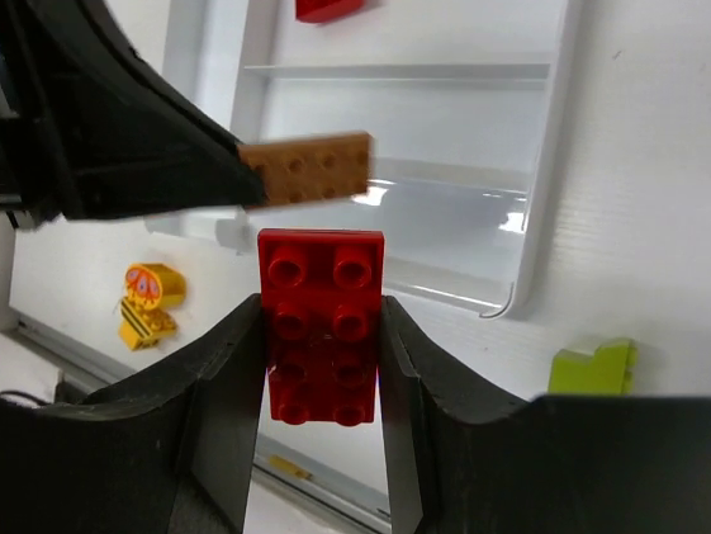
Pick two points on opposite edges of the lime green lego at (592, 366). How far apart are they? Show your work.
True size ≈ 4.7 cm
Edges: (551, 366), (635, 366)
Size in the image = 635 - 551 = 84 px
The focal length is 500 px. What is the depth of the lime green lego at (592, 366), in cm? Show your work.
Distance from the camera = focal length × true size / size in the image = 500 × 4.7 / 84 = 28.0 cm
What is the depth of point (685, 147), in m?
0.289
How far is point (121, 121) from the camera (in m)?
0.209
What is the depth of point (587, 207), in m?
0.316
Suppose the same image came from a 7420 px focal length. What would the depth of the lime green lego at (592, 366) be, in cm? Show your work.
Distance from the camera = focal length × true size / size in the image = 7420 × 4.7 / 84 = 415.2 cm
